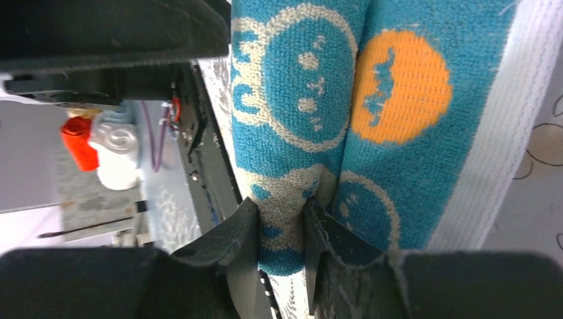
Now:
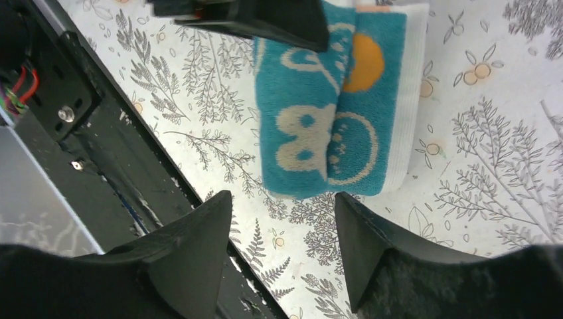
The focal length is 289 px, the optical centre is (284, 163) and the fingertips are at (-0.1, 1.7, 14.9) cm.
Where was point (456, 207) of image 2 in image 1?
out of view
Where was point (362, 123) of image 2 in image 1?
[381, 203]
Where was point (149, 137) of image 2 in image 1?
[229, 161]
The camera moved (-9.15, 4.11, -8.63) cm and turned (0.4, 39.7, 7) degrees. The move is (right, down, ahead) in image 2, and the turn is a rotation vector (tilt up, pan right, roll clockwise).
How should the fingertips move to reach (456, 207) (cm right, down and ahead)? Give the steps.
Same point in image 1: out of view, so can't triangulate
Depth by eye ≈ 20.6 cm
Right of the camera ≈ 12.4 cm
Down from the camera ≈ 3.2 cm
From the fingertips = (right, down, depth) - fingertips = (12.4, 3.2, 20.6) - (-0.1, 1.7, 14.9) = (12.5, 1.5, 5.7) cm
Would closing now pinch that exact spot? no
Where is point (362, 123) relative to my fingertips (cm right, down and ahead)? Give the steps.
Same point in image 1: (381, 203)
Lens distortion: small
Without the rotation = (381, 203) rotated by (-0.4, -39.7, -7) degrees = (177, 206)
Shift in x = 177 - 362 = -185 px
Pixels from centre = 177 - 284 = -107 px
Depth = (focal length · move right - pixels from centre · move ahead) / shift = (289 · (-9.15) - (-107) · (-8.63)) / (-185) = (-2644.35 - 923.41) / (-185) = -3567.76 / (-185) = 19.3 cm
Right of the camera = (x - centre x) · depth / focal length = (362 - 284) · 19.3 / 289 = 5.2 cm
Down from the camera = (y - centre y) · depth / focal length = (123 - 163) · 19.3 / 289 = -2.7 cm
From the fingertips = (right, down, depth) - fingertips = (5.2, -2.7, 19.3) - (-0.1, 1.7, 14.9) = (5.3, -4.4, 4.4) cm
Would closing now pinch that exact spot? no
